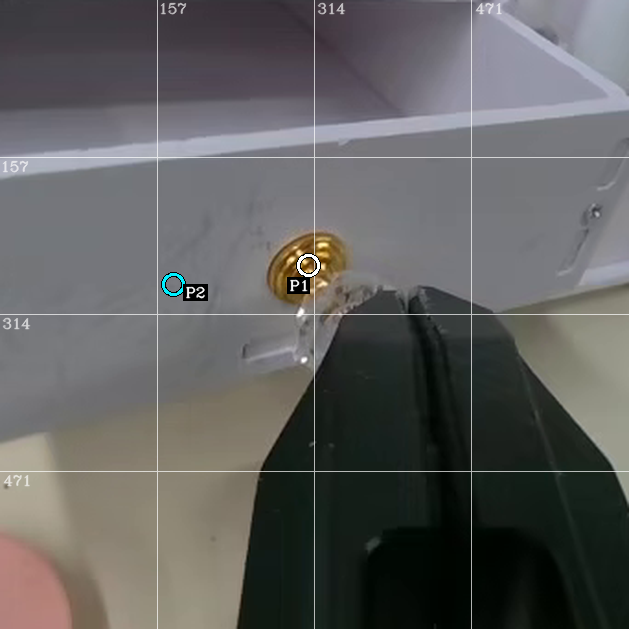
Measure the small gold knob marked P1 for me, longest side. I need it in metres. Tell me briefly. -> 0.013 metres, roughly.
